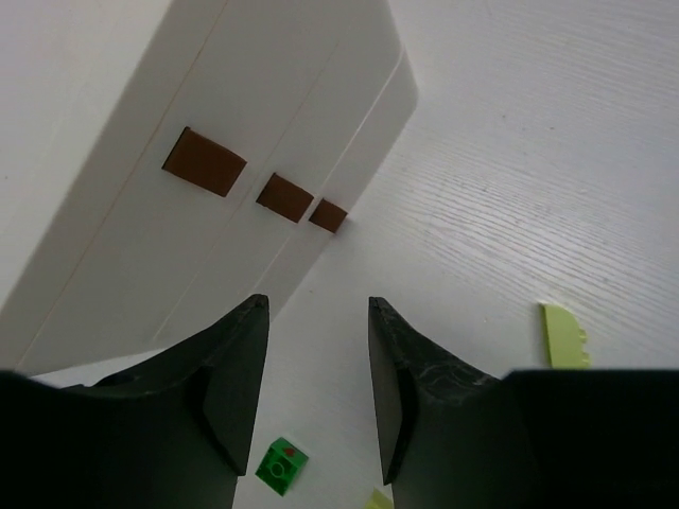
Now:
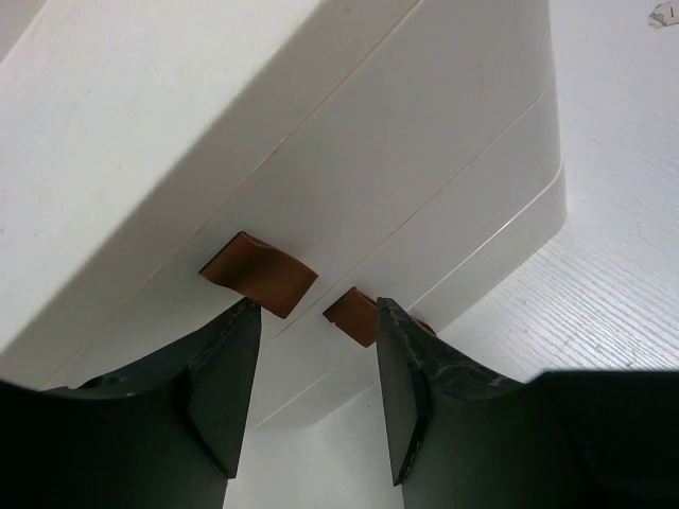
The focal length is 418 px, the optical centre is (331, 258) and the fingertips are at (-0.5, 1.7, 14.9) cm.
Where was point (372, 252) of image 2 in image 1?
[282, 138]
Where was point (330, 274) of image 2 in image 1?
[255, 161]
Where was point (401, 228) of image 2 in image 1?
[298, 114]
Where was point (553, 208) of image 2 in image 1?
[406, 86]
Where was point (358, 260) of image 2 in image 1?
[272, 146]
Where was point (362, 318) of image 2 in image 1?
[287, 198]
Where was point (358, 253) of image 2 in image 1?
[271, 140]
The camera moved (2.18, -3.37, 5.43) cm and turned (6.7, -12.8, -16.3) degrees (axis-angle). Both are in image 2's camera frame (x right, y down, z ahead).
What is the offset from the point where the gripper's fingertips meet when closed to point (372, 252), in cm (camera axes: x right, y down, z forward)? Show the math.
In image 1: (282, 138)
Lens distortion: small
Without the rotation = (282, 138) rotated by (-6.7, 12.8, 16.3) degrees = (403, 193)
Shift in y = 193 - 252 = -59 px
Pixels from centre = 193 - 258 = -65 px
Depth = (focal length * move down - pixels from centre * move ahead) / shift = (418 * (-3.37) - (-65) * 5.43) / (-59) = (-1408.66 - (-352.95)) / (-59) = -1055.71 / (-59) = 17.9 cm
Right of the camera = (x - centre x) * depth / focal length = (372 - 331) * 17.9 / 418 = 1.8 cm
Down from the camera = (y - centre y) * depth / focal length = (252 - 258) * 17.9 / 418 = -0.3 cm
From the fingertips = (right, down, depth) - fingertips = (1.8, -0.3, 17.9) - (-0.5, 1.7, 14.9) = (2.3, -2.0, 3.0) cm
Is that point where the fingertips would close? no
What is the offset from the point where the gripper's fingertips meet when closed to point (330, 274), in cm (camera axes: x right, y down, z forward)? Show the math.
In image 1: (255, 161)
Lens distortion: small
Without the rotation = (255, 161) rotated by (-6.7, 12.8, 16.3) degrees = (371, 208)
Shift in y = 208 - 274 = -66 px
Pixels from centre = 208 - 258 = -50 px
Depth = (focal length * move down - pixels from centre * move ahead) / shift = (418 * (-3.37) - (-50) * 5.43) / (-66) = (-1408.66 - (-271.5)) / (-66) = -1137.16 / (-66) = 17.2 cm
Right of the camera = (x - centre x) * depth / focal length = (330 - 331) * 17.2 / 418 = 0.0 cm
Down from the camera = (y - centre y) * depth / focal length = (274 - 258) * 17.2 / 418 = 0.7 cm
From the fingertips = (right, down, depth) - fingertips = (0.0, 0.7, 17.2) - (-0.5, 1.7, 14.9) = (0.5, -1.0, 2.3) cm
Is that point where the fingertips would close? no
